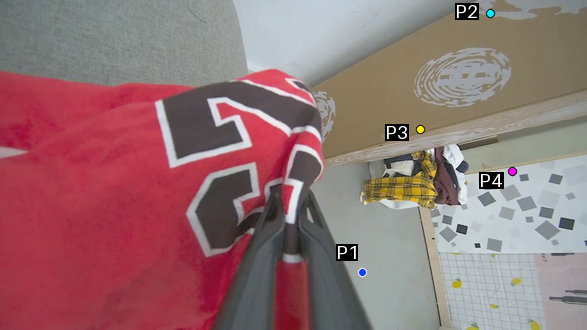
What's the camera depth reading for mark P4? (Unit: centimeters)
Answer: around 121.0 cm
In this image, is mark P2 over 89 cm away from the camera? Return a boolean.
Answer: false
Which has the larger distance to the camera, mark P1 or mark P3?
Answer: mark P1
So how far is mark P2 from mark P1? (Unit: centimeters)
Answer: around 93.9 cm
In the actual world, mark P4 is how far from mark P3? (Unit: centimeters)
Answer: around 113.1 cm
